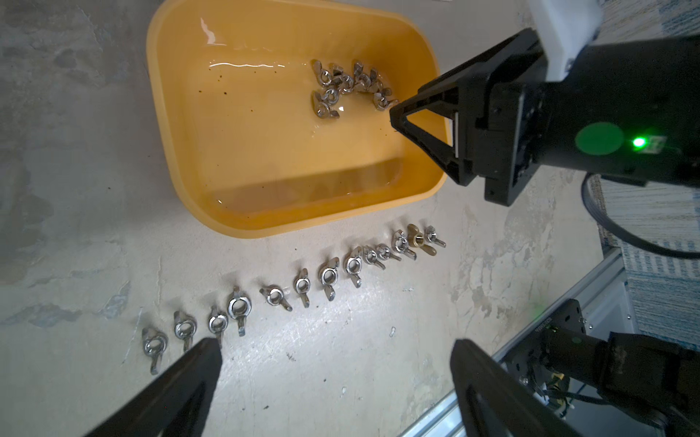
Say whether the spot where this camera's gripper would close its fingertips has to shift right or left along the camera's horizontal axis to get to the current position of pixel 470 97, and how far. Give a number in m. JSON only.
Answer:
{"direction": "right", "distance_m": 0.070}

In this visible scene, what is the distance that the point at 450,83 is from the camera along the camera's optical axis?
0.514 feet

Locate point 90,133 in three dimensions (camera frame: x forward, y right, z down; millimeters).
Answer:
(188, -191, -57)

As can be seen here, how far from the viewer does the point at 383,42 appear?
24.4 cm

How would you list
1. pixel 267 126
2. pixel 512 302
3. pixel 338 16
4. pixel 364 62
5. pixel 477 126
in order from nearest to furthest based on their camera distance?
pixel 477 126
pixel 338 16
pixel 267 126
pixel 364 62
pixel 512 302

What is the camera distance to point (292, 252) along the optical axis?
0.244 metres

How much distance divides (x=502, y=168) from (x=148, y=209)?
9.98 inches

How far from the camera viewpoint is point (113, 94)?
195 millimetres

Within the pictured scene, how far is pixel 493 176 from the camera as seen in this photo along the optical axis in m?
0.137

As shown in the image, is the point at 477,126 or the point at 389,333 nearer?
the point at 477,126

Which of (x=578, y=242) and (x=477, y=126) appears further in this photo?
(x=578, y=242)

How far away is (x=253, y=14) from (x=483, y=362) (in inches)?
9.53

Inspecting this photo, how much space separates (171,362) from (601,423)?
69.0 cm

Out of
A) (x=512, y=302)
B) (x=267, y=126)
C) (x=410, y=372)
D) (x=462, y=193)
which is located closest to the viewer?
(x=267, y=126)

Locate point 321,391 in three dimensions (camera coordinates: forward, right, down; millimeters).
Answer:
(250, -18, 171)

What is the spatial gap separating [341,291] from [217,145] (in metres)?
0.181

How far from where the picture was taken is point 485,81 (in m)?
0.123

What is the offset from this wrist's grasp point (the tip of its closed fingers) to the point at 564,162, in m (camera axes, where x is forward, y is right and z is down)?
(0.029, 0.115, -0.074)

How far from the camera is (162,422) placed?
0.202 feet

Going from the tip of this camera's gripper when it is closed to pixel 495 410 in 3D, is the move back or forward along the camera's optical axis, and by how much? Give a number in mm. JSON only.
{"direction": "back", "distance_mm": 21}

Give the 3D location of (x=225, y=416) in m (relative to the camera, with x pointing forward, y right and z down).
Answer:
(0.213, -0.098, 0.167)

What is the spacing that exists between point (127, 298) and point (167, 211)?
69mm

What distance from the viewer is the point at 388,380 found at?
0.924 feet

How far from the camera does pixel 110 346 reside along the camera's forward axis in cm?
18.6

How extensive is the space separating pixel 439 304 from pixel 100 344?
0.336 m

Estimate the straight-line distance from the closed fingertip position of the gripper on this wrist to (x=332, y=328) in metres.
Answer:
0.174

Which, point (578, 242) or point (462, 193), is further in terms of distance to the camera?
point (578, 242)
